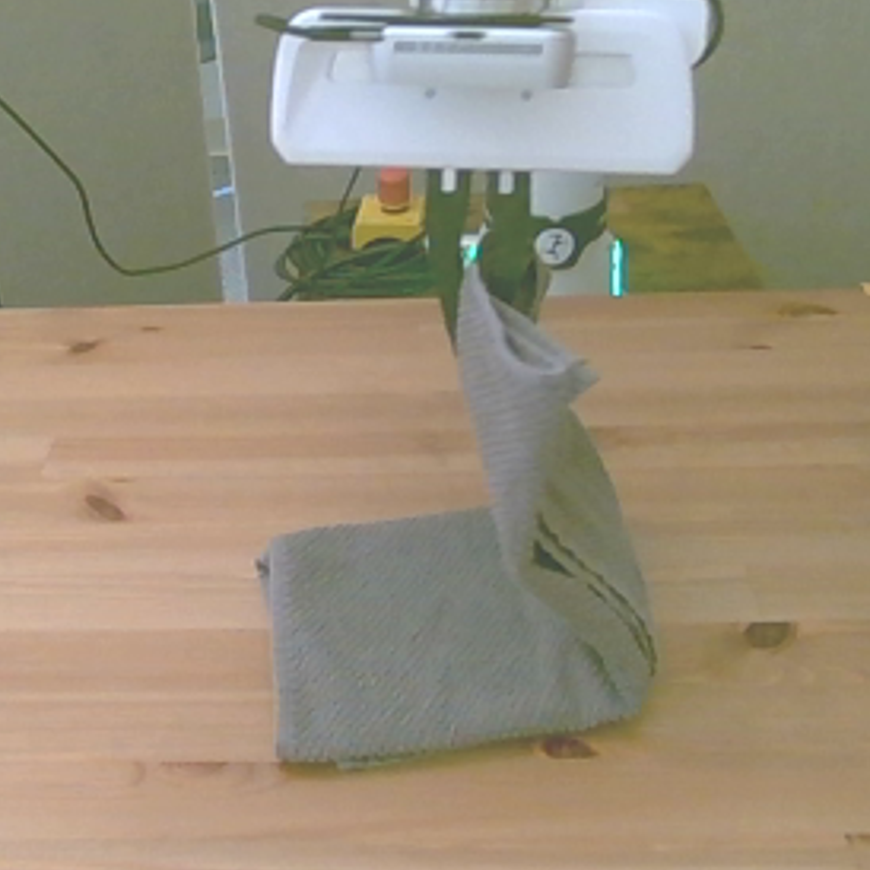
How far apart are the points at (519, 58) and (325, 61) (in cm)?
9.2
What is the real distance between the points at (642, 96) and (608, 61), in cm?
2.3
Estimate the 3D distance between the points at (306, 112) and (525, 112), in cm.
10.4
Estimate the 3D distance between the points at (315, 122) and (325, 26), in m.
0.044
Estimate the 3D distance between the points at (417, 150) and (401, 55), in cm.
4.5
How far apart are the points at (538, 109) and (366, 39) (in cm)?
8.7
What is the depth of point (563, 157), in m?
0.576
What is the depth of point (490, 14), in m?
0.553
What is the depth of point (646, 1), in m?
0.551
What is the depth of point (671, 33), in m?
0.552
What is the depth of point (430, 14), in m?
0.560
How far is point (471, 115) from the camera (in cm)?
57.7
